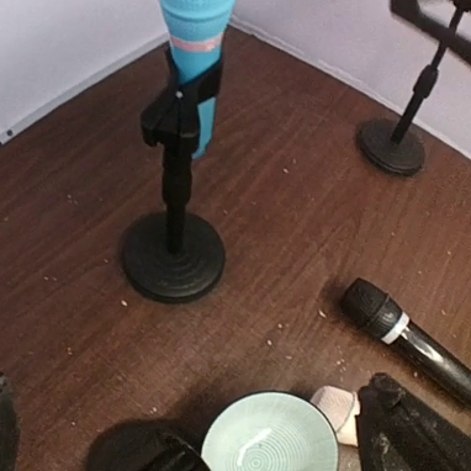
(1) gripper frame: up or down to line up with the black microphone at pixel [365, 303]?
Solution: down
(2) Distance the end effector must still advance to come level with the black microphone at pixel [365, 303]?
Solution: 23.4 centimeters
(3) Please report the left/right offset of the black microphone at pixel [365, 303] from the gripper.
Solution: 17.7 centimeters to the right
